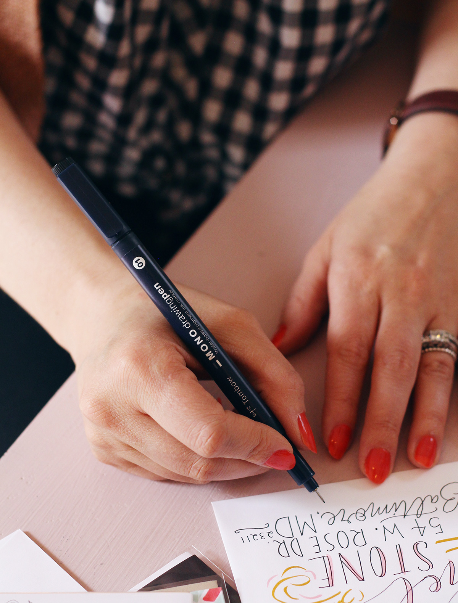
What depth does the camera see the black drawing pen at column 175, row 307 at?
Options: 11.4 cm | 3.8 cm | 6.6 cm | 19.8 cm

19.8 cm

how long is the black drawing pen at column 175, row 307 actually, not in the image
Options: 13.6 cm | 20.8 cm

13.6 cm

